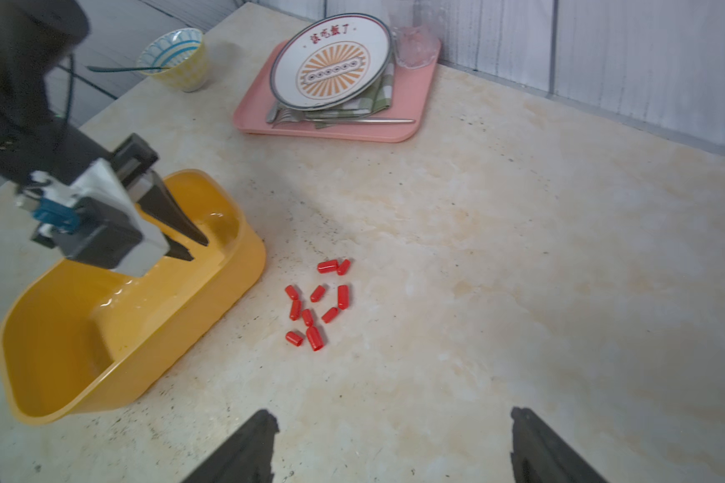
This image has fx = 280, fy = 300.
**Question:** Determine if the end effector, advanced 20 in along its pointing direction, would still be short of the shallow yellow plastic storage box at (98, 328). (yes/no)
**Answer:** No.

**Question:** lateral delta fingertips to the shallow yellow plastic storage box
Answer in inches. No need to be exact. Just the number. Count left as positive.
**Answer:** 14

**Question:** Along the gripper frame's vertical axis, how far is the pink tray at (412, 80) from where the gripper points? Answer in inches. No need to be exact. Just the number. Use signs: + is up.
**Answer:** 5

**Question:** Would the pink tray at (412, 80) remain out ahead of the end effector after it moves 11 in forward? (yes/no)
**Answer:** Yes.

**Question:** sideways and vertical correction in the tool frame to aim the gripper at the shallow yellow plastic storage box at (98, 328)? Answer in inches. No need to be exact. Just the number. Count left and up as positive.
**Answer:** [14, -5]

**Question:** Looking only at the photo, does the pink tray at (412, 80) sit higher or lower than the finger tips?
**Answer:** Higher.

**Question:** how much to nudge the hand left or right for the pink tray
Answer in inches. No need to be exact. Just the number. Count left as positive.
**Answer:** -1

